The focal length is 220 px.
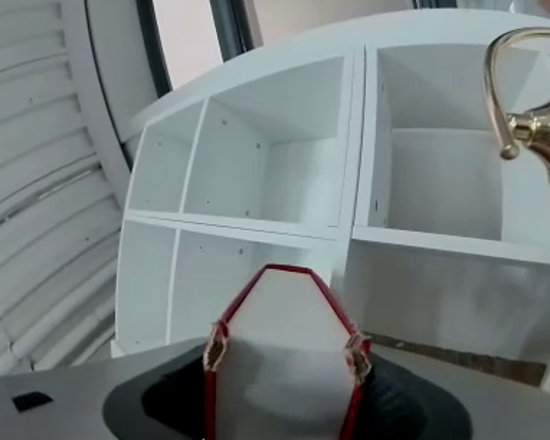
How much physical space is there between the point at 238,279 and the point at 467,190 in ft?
1.922

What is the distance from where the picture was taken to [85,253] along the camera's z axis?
49.25 inches

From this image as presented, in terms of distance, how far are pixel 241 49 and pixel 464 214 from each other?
1.103 meters

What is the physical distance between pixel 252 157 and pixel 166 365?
55.5 centimetres

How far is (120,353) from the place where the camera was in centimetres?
50.8

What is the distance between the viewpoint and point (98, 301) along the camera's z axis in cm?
101.3

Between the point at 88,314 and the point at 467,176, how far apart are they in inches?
67.59

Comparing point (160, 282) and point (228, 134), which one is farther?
point (160, 282)

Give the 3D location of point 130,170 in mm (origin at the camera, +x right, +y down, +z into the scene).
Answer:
(-989, -348, 1331)

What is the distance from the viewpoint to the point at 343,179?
0.249 metres

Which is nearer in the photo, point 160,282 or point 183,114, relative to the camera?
point 183,114

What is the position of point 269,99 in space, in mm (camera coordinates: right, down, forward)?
(-12, -252, 426)

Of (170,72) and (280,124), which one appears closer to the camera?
(280,124)

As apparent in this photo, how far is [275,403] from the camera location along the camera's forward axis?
0.078 meters

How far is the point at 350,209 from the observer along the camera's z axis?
0.239m

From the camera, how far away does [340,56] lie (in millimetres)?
281

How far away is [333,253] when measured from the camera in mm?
242

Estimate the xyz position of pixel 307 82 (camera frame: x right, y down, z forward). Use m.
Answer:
(0.056, -0.248, 0.355)

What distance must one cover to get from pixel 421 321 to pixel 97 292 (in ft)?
4.800

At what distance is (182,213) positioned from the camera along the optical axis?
41.6 centimetres

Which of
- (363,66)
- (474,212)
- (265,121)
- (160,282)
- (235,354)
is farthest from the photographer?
(160,282)

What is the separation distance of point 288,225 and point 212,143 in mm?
295

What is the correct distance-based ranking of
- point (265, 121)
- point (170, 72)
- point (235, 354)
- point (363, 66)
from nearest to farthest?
point (235, 354), point (363, 66), point (265, 121), point (170, 72)
